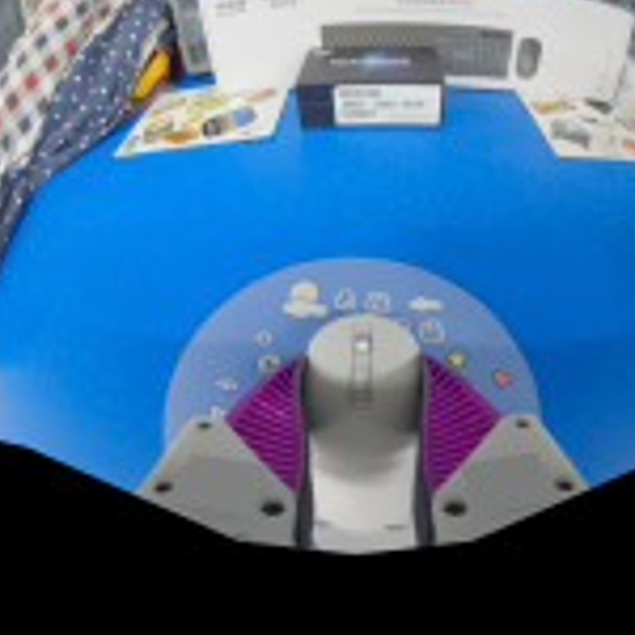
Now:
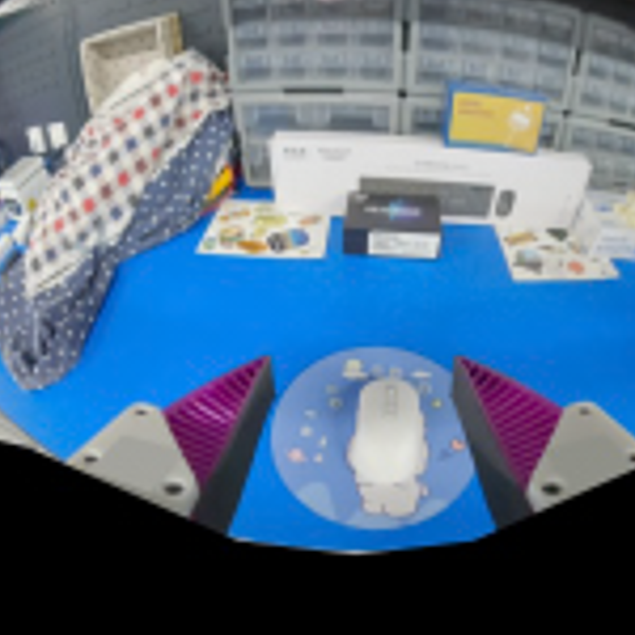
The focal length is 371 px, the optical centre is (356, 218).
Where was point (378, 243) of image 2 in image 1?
[349, 104]
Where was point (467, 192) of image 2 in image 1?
[475, 40]
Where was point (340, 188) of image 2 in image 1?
[297, 47]
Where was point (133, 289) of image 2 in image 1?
[41, 215]
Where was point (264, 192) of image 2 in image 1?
[207, 77]
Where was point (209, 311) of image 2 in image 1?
[112, 226]
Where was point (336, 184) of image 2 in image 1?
[290, 41]
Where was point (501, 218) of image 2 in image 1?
[524, 79]
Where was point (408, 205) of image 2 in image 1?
[391, 55]
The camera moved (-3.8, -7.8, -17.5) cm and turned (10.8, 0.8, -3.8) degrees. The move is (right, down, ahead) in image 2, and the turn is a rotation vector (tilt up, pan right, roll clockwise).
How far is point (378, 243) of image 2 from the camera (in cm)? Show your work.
Same point in image 1: (349, 104)
Lens distortion: small
With the camera's turn undone = (349, 104) rotated by (-10.8, -0.8, 3.8) degrees = (349, 177)
Shift in y = 177 - 243 = -66 px
Pixels from centre = 177 - 218 = -41 px
Depth = (focal length * move down - pixels from centre * move ahead) / shift = (371 * (-7.8) - (-41) * (-17.5)) / (-66) = (-2893.8 - 717.5) / (-66) = -3611.3 / (-66) = 54.7 cm
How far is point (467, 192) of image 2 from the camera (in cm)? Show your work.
Same point in image 1: (475, 40)
Lens distortion: too large to triangulate
Depth by eye ≈ 58.1 cm
